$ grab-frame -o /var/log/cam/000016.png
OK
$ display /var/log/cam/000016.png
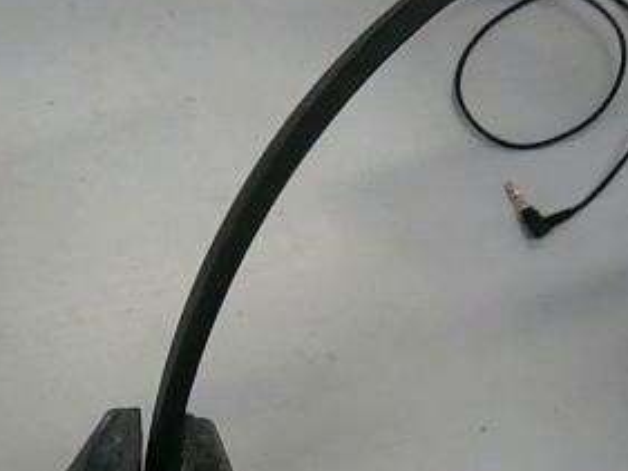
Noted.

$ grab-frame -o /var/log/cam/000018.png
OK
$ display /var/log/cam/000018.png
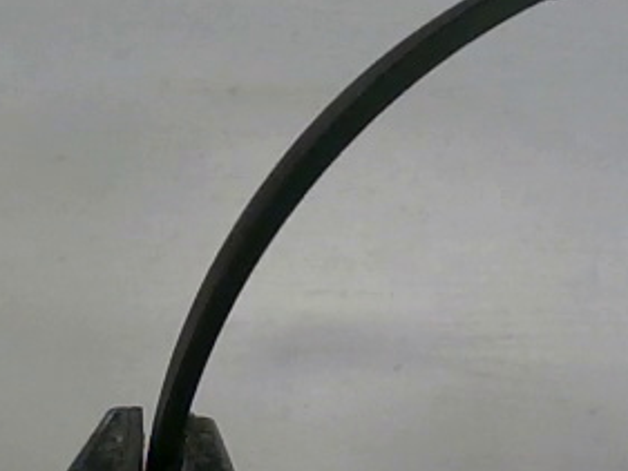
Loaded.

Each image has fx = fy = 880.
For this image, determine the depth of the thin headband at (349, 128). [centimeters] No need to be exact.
around 12 centimetres
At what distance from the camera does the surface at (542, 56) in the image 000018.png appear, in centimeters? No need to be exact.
around 33 centimetres
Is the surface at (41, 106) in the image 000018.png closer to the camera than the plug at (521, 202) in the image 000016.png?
yes
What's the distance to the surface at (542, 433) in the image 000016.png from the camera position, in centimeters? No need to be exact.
around 38 centimetres
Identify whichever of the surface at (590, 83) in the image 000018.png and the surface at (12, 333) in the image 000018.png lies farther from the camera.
the surface at (590, 83) in the image 000018.png
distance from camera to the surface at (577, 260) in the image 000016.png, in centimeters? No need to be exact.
around 40 centimetres
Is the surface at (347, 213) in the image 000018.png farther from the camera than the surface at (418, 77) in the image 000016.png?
no
